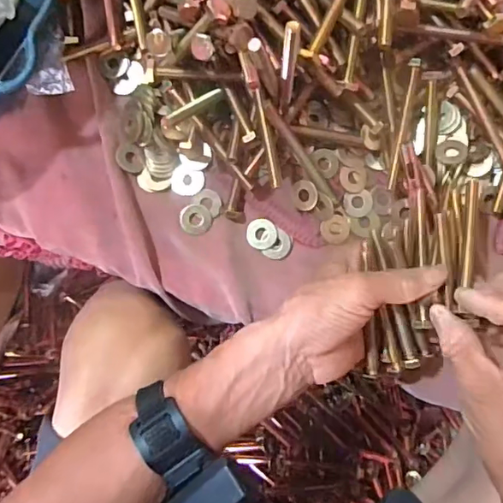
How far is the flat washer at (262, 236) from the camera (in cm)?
42.5
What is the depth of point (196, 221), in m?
0.422
